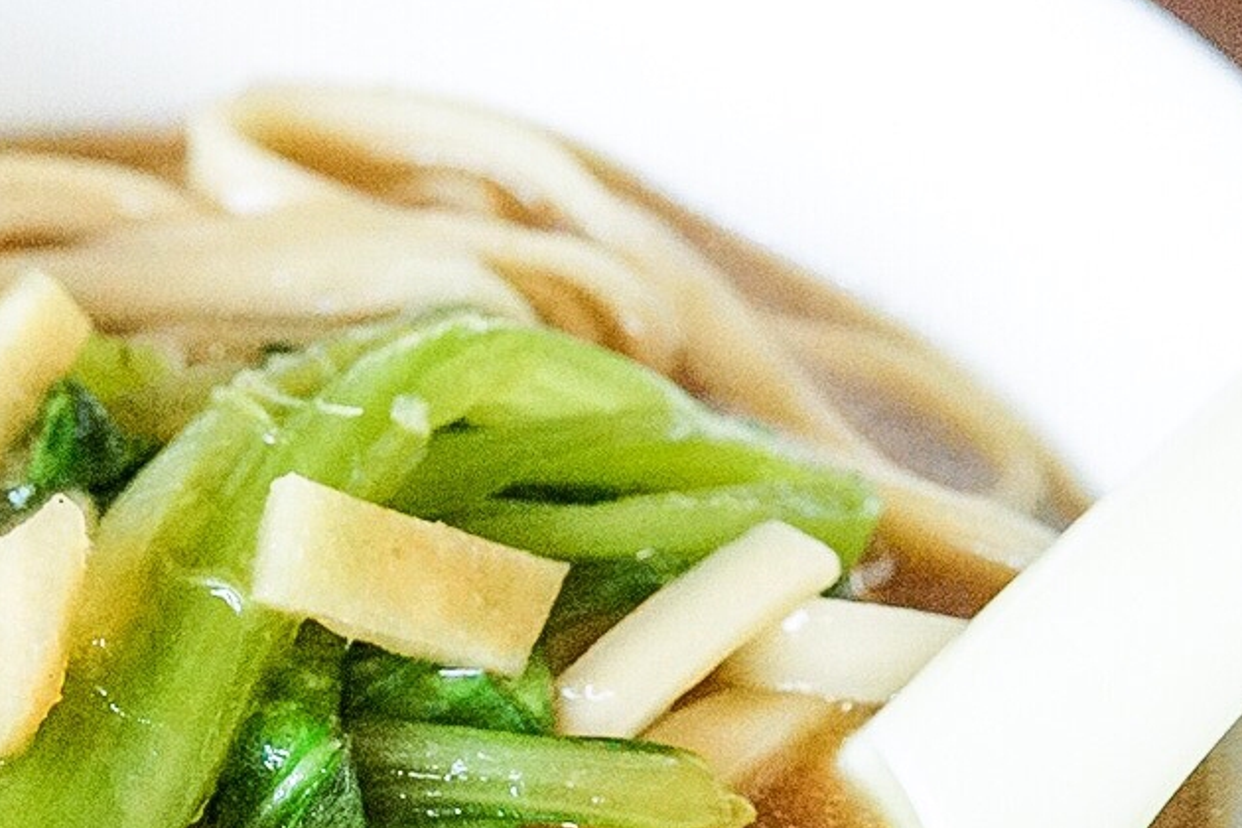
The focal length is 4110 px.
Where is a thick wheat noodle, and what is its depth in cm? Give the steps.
Location: (645, 251)
Opposite edges: (276, 87), (1039, 543)
Size in pixels = √((1039 − 276)² + (543 − 87)²) = 889 px
True size ≈ 6.9 cm
Distance from the camera = focal length × true size ÷ size in pixels = 4110 × 6.9 ÷ 889 = 31.9 cm
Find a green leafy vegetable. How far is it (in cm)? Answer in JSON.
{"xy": [131, 720], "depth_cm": 26.5}
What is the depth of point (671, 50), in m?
0.321
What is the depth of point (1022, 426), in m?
0.311
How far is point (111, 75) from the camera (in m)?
0.337
